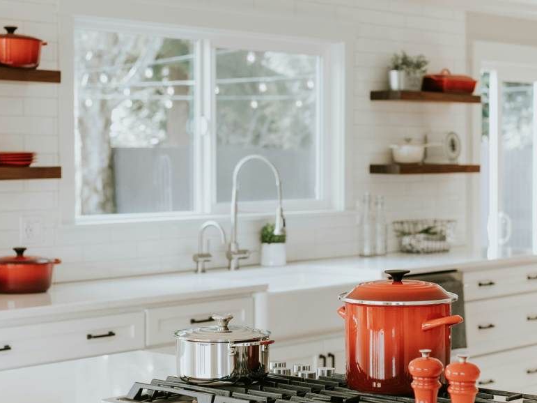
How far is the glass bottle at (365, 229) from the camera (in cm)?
574.2
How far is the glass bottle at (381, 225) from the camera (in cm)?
574.6
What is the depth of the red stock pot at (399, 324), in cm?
189.3
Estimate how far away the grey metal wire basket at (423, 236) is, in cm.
591.4
